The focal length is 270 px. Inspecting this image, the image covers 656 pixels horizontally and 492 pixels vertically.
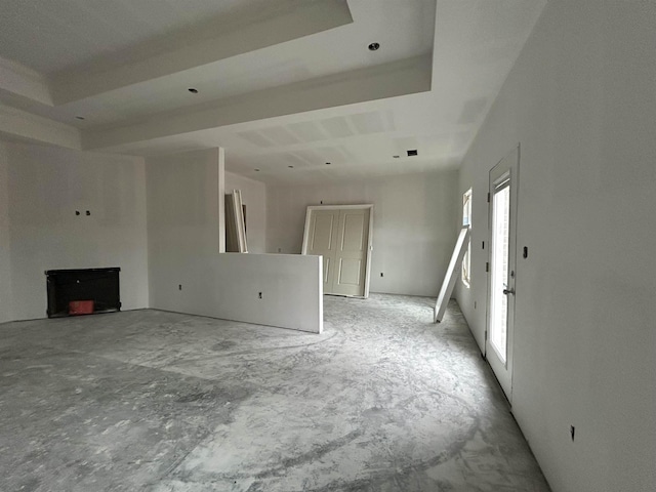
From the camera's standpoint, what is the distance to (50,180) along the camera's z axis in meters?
4.60

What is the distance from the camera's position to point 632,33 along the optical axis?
36.7 inches

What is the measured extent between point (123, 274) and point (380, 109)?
5236mm

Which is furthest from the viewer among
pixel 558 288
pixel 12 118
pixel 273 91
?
pixel 12 118

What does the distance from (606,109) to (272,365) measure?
3.07 meters

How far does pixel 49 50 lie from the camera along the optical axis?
2826 mm

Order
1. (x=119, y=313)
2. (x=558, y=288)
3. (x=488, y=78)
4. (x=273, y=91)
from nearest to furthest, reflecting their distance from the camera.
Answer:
(x=558, y=288) → (x=488, y=78) → (x=273, y=91) → (x=119, y=313)

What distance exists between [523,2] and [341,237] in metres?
5.28

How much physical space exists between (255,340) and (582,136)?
3.62 m

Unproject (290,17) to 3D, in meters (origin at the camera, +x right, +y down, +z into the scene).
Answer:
(-0.32, -1.92, 2.30)

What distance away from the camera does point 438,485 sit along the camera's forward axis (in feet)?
4.81

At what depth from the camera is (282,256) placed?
4.15 metres

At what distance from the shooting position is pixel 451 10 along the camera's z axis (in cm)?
170

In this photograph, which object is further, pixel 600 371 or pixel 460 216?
pixel 460 216

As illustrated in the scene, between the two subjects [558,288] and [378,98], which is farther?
[378,98]

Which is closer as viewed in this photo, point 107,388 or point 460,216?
point 107,388

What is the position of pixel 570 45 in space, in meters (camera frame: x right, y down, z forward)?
(1.18, -0.97, 1.33)

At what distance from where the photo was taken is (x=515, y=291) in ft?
6.69

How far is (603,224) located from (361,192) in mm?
5779

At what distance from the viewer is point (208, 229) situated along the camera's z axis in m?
4.62

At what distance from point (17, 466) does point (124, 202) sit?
14.6 feet

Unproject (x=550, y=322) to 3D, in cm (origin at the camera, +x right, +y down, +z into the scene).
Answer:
(122, 42, 149)

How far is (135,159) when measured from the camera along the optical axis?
16.6 feet
